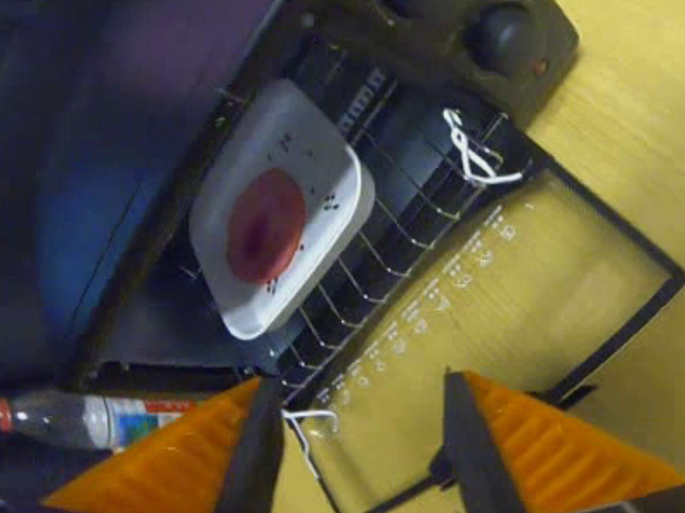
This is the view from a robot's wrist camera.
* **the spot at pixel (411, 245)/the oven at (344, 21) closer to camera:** The oven at (344, 21)
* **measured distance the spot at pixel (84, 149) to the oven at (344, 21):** 195 millimeters
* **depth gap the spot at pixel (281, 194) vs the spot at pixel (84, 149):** 59 millimeters
